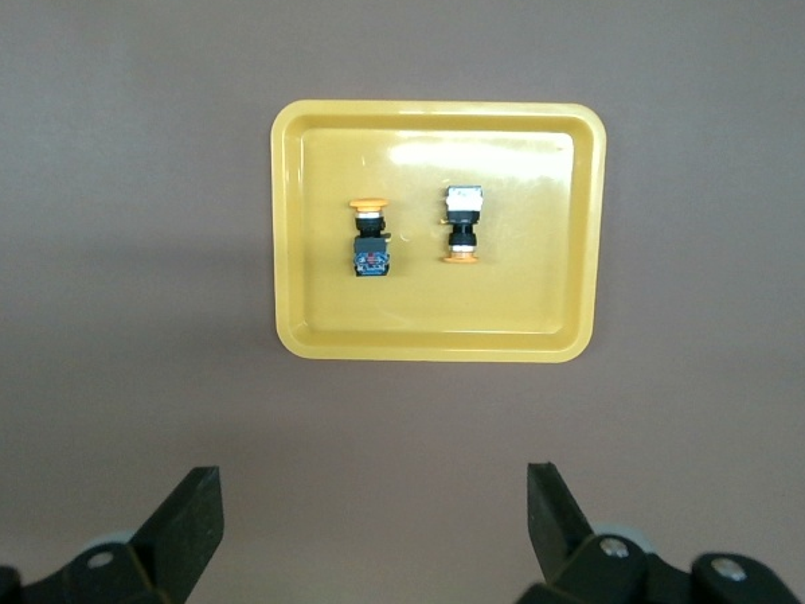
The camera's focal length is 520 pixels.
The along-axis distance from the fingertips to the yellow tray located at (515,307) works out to 40 cm.
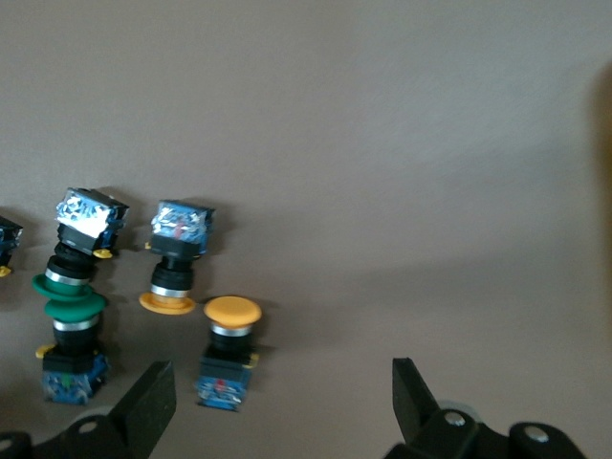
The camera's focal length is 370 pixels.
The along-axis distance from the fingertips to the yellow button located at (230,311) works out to 10 cm.
